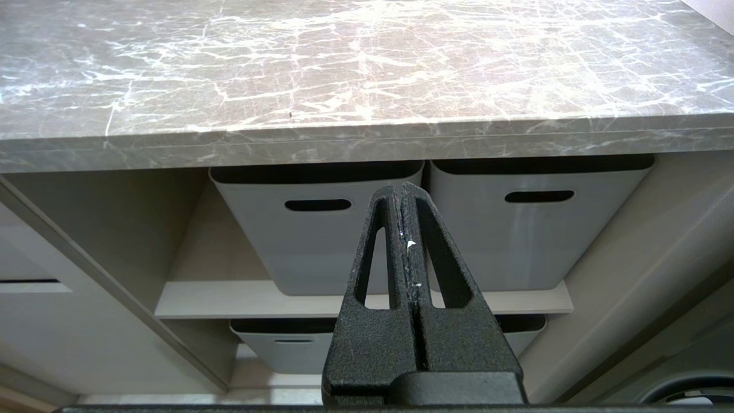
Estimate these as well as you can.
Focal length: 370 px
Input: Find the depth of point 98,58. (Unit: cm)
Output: 36.6 cm
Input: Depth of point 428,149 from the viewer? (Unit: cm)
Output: 29.2 cm
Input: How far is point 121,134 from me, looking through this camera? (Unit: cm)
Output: 28.3 cm
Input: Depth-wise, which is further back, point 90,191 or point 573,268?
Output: point 573,268
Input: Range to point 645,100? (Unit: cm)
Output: 27.8 cm
